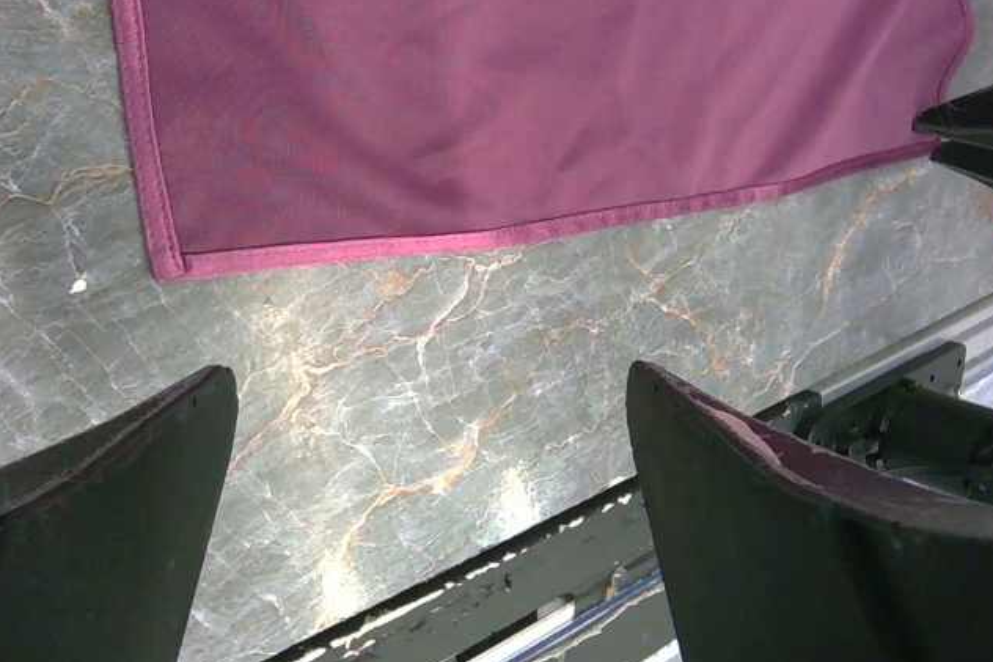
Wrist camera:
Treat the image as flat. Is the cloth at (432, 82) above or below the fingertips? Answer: The cloth at (432, 82) appears above the fingertips in the image.
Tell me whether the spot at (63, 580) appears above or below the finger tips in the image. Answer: In the image, the spot at (63, 580) is below the finger tips.
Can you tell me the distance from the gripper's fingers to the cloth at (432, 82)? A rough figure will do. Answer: I estimate 14 cm.
